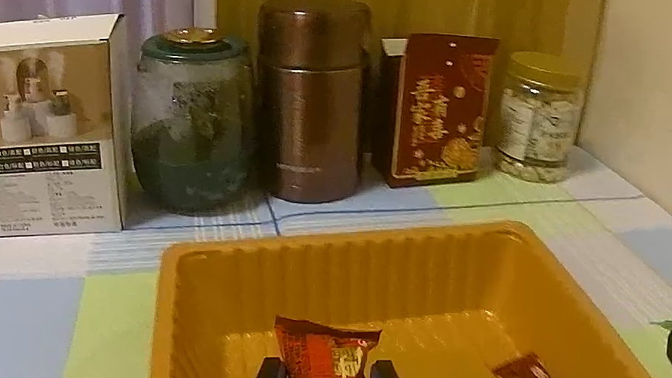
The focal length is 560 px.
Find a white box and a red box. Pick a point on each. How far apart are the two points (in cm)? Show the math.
White box: at (54, 134), depth ≈ 43.2 cm
Red box: at (439, 111), depth ≈ 56.3 cm
Offset in the image plane ≈ 35.1 cm
Depth offset = 56.3 − 43.2 = 13.1 cm
Straight-line distance = √(offset in the image plane² + depth offset²) = √(35.1² + 13.1²) = 37.5 cm
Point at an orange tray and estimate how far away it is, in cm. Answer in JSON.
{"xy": [599, 317], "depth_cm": 32.4}
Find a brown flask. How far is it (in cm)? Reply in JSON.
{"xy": [313, 100], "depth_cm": 51.9}
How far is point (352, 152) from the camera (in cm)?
56.3
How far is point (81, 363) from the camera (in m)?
0.35
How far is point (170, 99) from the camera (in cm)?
46.8
